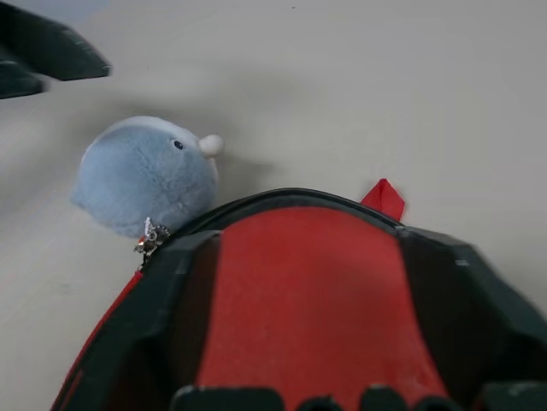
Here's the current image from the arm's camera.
**Question:** Can you tell how far point (192, 241) is from the camera? A rough figure will do. Write numbers in words.
**Answer:** three inches

**Question:** At what distance from the camera does point (60, 282) appear? A rough figure will do. Write numbers in words.
**Answer:** eight inches

**Question:** Roughly how much farther back than point (160, 306) is point (70, 276)? A rough figure will do. Write numbers in words.
**Answer:** six inches

